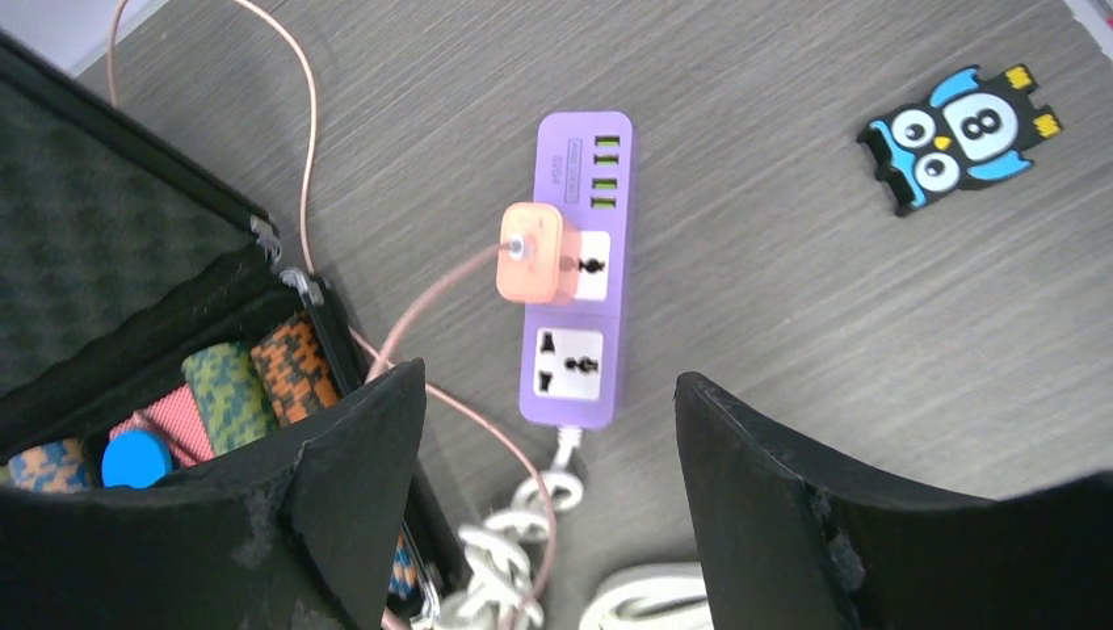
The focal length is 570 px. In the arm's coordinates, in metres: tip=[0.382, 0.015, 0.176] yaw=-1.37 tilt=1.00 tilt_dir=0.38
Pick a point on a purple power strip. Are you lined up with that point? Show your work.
Purple power strip: at (574, 356)
Spot straight below the gripper: (634, 375)
Gap right in the image ≈ -0.026 m
Gap up in the image ≈ 0.009 m
Image right, in the arm's axes = (cos(yaw), sin(yaw)) = (cos(-1.37), sin(-1.37)) = (0.199, -0.980)
Image up, in the arm's axes = (-sin(yaw), cos(yaw)) = (0.980, 0.199)
Move = gap right × image right + gap up × image up = -0.026 × (0.199, -0.980) + 0.009 × (0.980, 0.199) = (0.004, 0.027) m
New position = tip + move = (0.382, 0.015) + (0.004, 0.027) = (0.386, 0.042) m
Length of the move = √(0.004² + 0.027²) = 0.027 m
Lined up (within 0.02 m)? 0.027 ≥ 0.02, so no
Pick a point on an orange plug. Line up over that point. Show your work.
Orange plug: at (532, 253)
Spot straight below the gripper: (634, 375)
Gap right in the image ≈ -0.032 m
Gap up in the image ≈ 0.052 m
Image right, in the arm's axes = (cos(yaw), sin(yaw)) = (cos(-1.37), sin(-1.37)) = (0.199, -0.980)
Image up, in the arm's axes = (-sin(yaw), cos(yaw)) = (0.980, 0.199)
Move = gap right × image right + gap up × image up = -0.032 × (0.199, -0.980) + 0.052 × (0.980, 0.199) = (0.045, 0.042) m
New position = tip + move = (0.382, 0.015) + (0.045, 0.042) = (0.427, 0.057) m
Length of the move = √(0.045² + 0.042²) = 0.062 m
Already lined up (within 0.02 m)? 0.062 ≥ 0.02, so no
